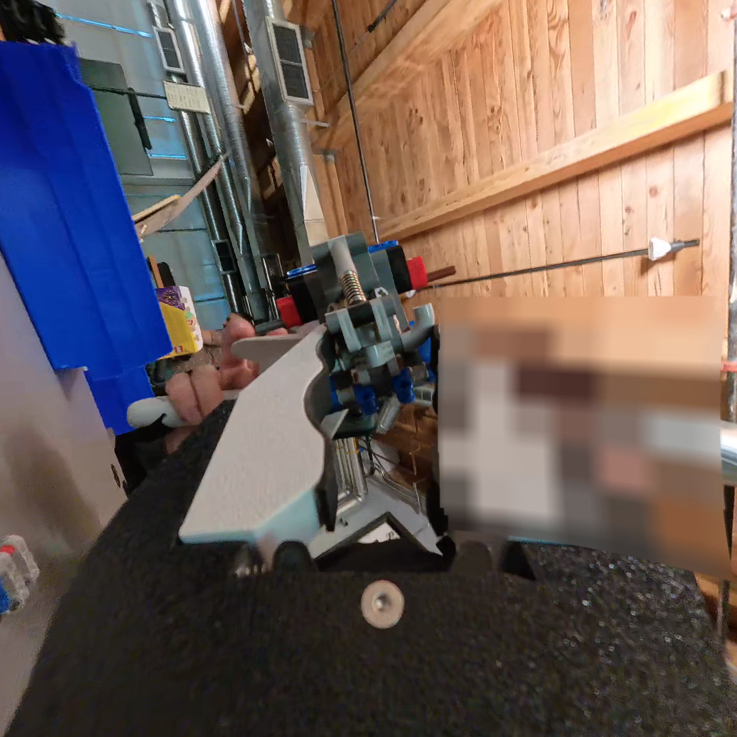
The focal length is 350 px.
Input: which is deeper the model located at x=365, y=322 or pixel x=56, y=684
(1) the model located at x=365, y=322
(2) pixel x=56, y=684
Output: 1
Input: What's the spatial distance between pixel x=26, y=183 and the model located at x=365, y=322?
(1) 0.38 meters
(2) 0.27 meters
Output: 1
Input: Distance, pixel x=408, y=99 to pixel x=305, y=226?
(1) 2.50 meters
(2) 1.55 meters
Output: 2
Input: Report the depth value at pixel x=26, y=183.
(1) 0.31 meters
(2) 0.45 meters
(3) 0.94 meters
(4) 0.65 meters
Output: 1
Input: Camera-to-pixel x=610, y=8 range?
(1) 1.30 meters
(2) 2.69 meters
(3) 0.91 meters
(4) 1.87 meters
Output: 4
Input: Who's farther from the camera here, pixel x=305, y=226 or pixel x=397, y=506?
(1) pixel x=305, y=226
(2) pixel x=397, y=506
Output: 2
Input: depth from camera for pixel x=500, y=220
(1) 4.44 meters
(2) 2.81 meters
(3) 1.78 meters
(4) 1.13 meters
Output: 2
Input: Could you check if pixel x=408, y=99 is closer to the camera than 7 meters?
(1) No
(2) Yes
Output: 2
